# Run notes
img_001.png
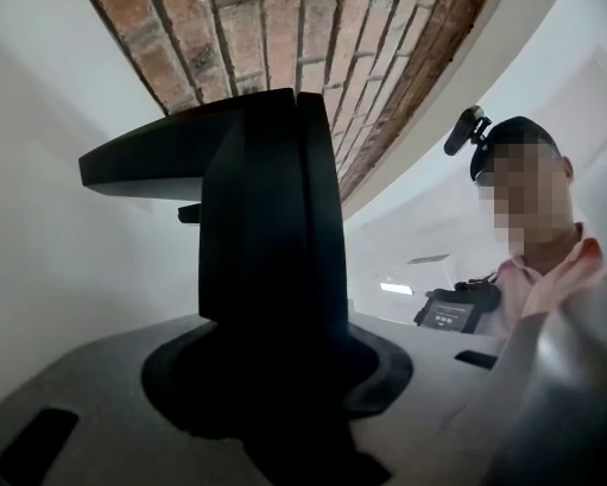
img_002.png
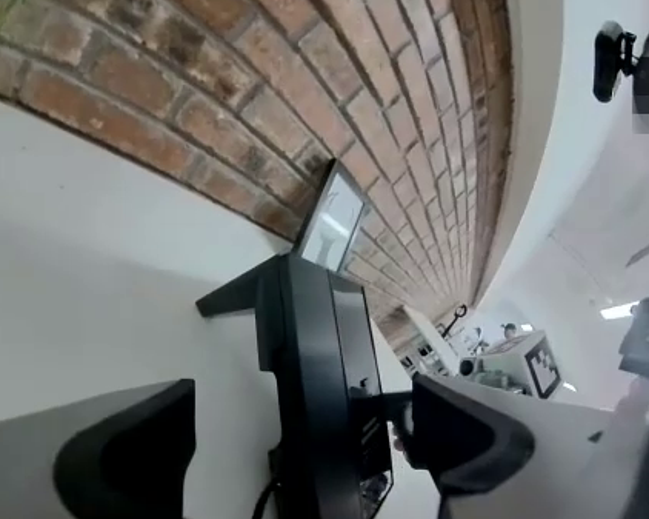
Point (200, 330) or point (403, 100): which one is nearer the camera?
Point (200, 330)
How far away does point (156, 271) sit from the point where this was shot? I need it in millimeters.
~178 mm
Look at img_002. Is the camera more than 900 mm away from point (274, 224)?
No
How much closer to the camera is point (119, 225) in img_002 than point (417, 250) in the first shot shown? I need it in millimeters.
2821 mm
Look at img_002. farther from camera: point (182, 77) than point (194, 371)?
Yes
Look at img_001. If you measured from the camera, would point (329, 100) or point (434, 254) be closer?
Point (329, 100)
